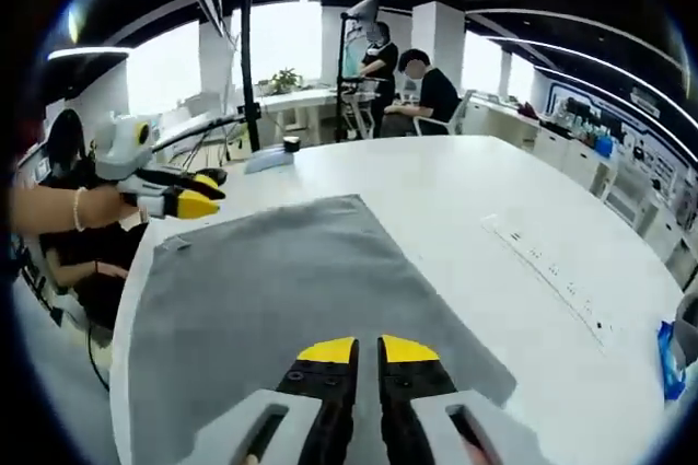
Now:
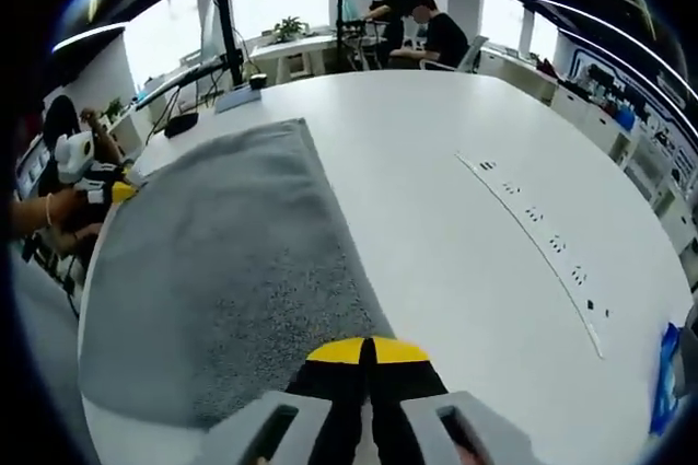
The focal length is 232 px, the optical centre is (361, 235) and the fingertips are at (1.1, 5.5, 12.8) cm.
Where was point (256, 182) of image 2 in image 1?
[341, 263]
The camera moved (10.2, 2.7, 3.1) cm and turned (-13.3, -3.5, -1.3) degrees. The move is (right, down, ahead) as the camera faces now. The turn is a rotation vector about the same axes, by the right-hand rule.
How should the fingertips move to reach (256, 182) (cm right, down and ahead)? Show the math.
In image 1: (341, 263)
Lens distortion: too large to triangulate
Estimated depth ≈ 22.2 cm
Right of the camera ≈ -11.0 cm
Down from the camera ≈ -5.6 cm
Offset = (right, down, depth) - fingertips = (-11.0, -5.6, 22.2) - (1.1, 5.5, 12.8) = (-12.1, -11.1, 9.4) cm
Would closing now pinch that exact spot? no
